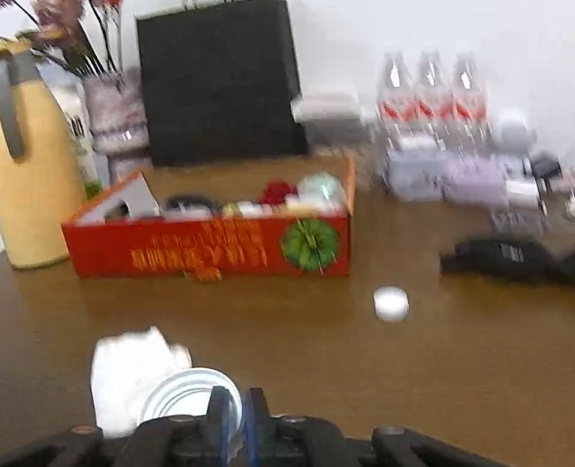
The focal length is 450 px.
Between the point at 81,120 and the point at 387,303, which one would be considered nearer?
the point at 387,303

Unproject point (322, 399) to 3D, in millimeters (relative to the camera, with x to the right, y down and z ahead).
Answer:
(26, 112, 292)

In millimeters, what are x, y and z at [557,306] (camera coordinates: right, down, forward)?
(258, 60, 367)

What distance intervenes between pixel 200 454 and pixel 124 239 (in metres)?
0.42

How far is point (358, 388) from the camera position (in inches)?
11.76

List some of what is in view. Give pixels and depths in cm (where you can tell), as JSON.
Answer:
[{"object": "small white cap", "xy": [392, 303], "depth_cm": 38.1}, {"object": "crumpled white tissue", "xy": [132, 374], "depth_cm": 30.5}, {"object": "white ribbed lid", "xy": [189, 395]}, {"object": "open red box", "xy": [210, 248], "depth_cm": 45.7}]

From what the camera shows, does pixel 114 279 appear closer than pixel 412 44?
Yes

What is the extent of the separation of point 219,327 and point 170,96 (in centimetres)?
46.6

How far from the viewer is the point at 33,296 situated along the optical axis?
46.7 cm

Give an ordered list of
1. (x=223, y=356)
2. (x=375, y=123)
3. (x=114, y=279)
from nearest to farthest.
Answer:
(x=223, y=356)
(x=114, y=279)
(x=375, y=123)

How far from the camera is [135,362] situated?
320 millimetres

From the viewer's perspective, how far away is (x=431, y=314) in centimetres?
37.5

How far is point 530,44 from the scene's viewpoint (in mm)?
645

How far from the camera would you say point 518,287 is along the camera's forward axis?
40.3 centimetres

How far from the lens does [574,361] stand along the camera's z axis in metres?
0.30

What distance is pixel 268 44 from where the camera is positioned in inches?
25.04

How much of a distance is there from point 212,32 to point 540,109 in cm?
56.4

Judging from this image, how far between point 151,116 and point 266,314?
47.4 centimetres
